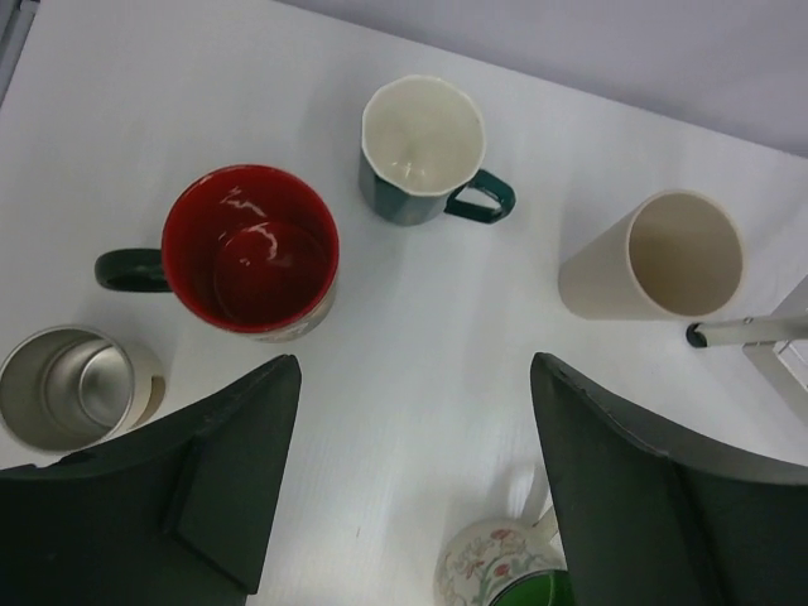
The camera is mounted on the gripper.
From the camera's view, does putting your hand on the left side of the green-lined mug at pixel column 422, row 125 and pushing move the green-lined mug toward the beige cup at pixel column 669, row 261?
yes
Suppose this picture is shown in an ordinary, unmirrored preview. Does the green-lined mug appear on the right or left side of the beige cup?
left
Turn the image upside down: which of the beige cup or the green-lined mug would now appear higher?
the beige cup
